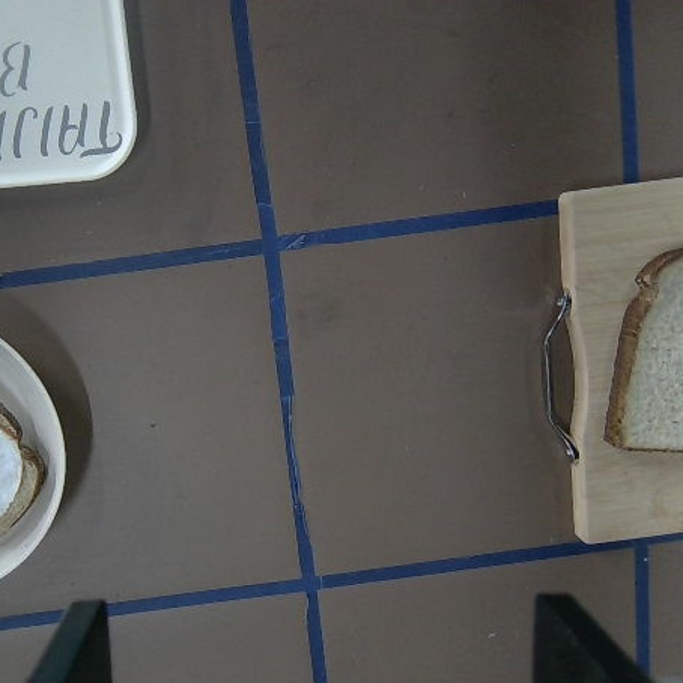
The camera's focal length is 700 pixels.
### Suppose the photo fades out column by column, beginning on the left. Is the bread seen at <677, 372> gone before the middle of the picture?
no

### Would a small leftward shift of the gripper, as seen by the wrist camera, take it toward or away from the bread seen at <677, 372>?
away from

